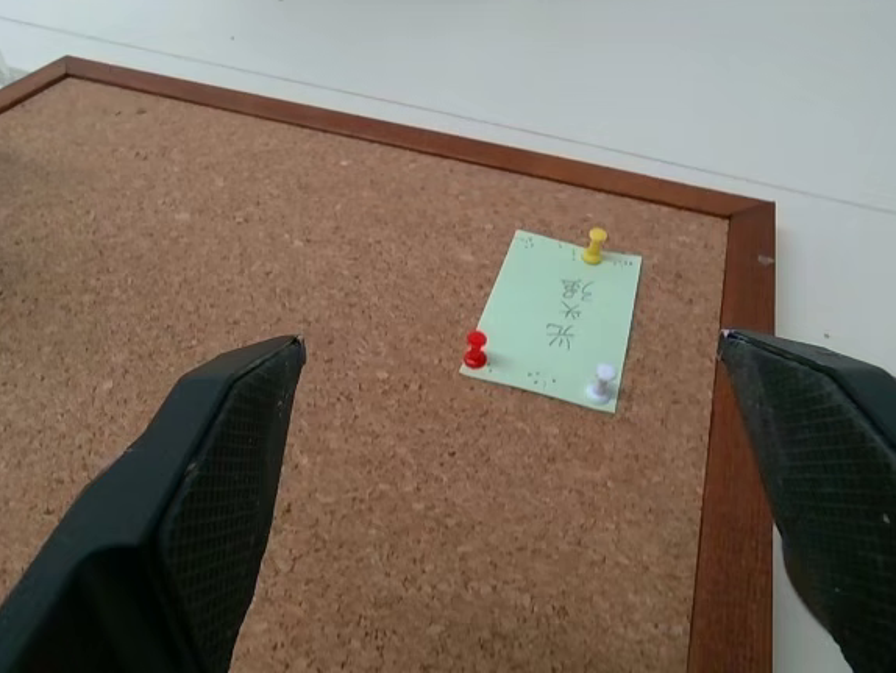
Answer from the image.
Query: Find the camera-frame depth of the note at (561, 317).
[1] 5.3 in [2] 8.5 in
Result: 2
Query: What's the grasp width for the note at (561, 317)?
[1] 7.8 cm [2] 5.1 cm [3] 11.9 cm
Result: 2
